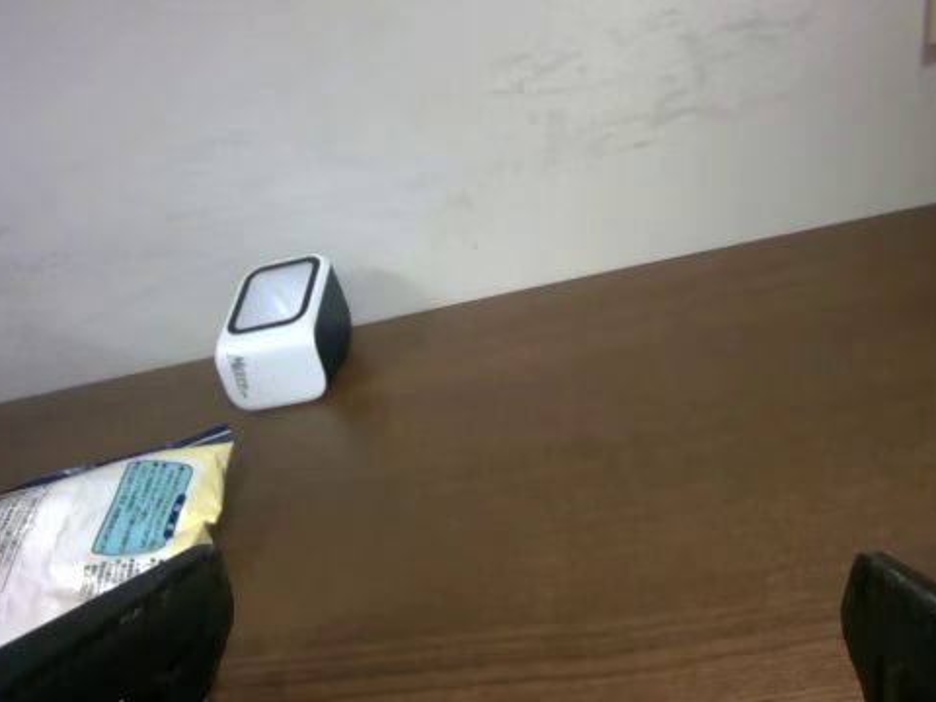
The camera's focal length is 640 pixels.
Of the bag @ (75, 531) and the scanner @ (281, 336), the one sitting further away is the scanner.
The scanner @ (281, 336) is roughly 12.1 centimeters across.
